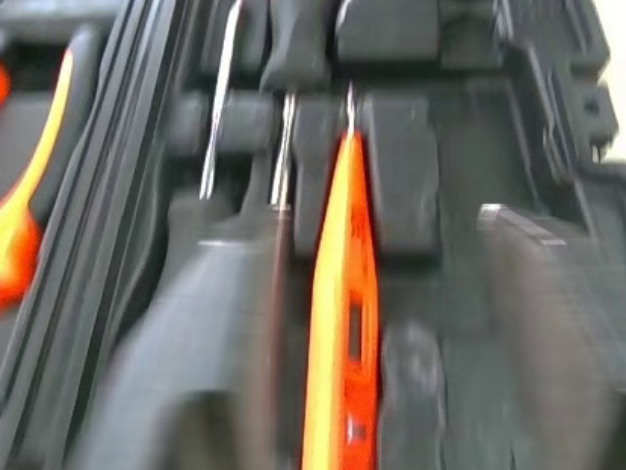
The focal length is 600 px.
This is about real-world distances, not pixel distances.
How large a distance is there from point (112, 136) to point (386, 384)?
10.6cm

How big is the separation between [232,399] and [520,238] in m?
0.04

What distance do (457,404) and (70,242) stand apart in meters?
0.11

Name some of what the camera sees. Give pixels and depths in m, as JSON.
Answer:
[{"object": "slim orange tester pen", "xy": [342, 343], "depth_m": 0.145}]

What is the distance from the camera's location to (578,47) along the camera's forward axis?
6.90 inches

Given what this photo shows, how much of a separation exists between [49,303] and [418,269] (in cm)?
9.5

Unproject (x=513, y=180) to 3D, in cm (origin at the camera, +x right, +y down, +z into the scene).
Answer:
(6.0, -1.6, 17.7)

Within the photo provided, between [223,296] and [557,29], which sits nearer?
[223,296]

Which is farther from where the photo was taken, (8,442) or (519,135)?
(519,135)

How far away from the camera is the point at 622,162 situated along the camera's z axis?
15.4cm

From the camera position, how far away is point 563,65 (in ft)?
0.56

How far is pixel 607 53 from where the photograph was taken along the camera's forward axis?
6.68 inches

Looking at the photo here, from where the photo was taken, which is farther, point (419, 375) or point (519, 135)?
point (519, 135)

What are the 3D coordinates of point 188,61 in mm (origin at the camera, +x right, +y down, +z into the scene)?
(-41, -57, 195)

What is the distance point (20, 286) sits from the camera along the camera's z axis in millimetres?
159

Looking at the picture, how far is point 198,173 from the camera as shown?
0.584 ft

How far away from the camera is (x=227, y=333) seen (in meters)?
0.08

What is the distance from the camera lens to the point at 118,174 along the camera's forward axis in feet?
0.55
